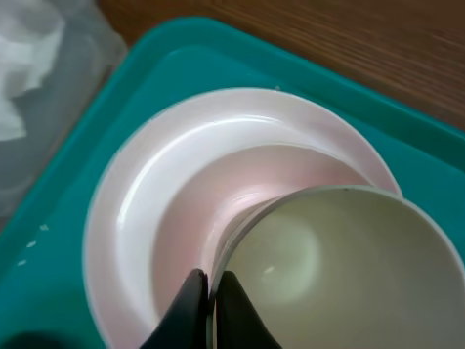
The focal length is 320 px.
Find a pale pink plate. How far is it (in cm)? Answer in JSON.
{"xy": [166, 203], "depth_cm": 21.1}
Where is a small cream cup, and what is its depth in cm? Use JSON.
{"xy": [360, 271], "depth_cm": 12.7}
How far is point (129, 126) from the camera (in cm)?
23.8
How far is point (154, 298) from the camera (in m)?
0.199
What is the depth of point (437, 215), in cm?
18.1
